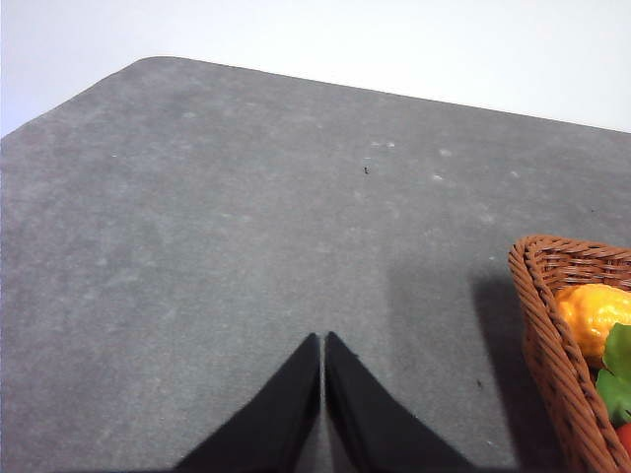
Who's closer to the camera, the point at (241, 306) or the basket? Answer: the basket
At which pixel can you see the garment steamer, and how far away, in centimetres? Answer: I can't see the garment steamer here.
